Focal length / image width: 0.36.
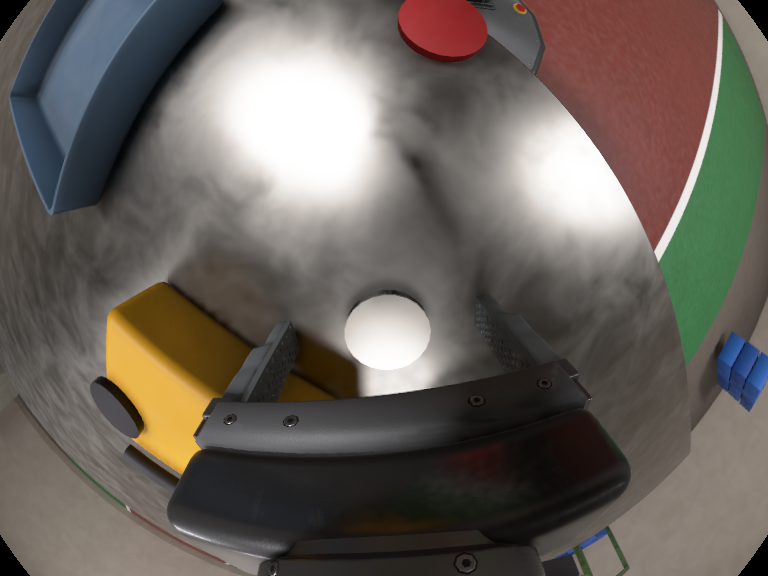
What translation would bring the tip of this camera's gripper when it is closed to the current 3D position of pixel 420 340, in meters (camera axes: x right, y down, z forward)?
(0.021, 0.010, -0.004)

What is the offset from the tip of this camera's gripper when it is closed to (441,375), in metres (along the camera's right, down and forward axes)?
(0.039, 0.038, 0.016)

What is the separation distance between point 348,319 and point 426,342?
4.8 cm

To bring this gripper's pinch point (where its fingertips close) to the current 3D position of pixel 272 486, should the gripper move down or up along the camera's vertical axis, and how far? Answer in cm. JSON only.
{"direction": "down", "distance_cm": 2.2}

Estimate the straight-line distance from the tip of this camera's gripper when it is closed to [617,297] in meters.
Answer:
0.187

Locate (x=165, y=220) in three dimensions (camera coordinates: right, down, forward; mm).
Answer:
(-141, -44, 135)

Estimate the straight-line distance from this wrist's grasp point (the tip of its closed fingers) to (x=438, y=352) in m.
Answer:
0.041

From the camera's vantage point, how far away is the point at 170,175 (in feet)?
0.412

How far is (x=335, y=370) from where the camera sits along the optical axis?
6.85 inches

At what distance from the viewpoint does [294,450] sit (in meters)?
0.057

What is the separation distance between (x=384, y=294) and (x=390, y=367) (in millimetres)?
48

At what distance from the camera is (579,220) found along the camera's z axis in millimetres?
144

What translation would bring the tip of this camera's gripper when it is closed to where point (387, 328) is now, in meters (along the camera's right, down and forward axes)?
(0.002, 0.002, -0.007)

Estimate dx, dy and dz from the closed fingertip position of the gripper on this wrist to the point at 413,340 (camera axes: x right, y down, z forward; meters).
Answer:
(0.017, 0.009, -0.004)

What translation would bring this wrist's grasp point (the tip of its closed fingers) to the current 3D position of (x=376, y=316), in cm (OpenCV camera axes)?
(-0.4, -0.5, -1.0)

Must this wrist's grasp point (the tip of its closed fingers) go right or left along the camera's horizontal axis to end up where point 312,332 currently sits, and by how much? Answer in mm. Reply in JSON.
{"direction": "left", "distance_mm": 44}

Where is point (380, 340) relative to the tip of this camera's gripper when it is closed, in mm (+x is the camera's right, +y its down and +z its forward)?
(-2, 9, -5)

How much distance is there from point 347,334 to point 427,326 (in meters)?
0.046

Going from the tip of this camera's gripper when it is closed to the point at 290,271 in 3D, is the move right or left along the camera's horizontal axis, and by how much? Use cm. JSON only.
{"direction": "left", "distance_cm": 5.3}

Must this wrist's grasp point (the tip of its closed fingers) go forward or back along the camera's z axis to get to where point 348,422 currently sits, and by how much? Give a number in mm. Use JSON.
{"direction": "back", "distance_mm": 98}
